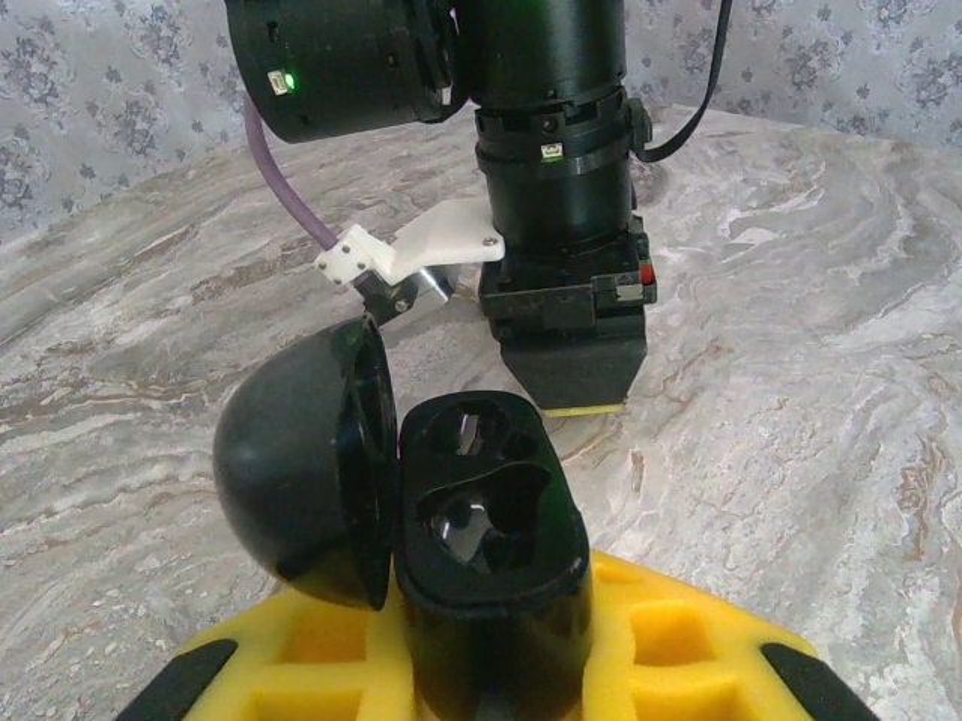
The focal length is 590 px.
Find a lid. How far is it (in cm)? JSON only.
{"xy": [305, 442], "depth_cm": 5.7}
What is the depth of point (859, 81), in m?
0.588
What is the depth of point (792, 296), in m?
0.372
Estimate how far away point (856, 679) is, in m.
0.208
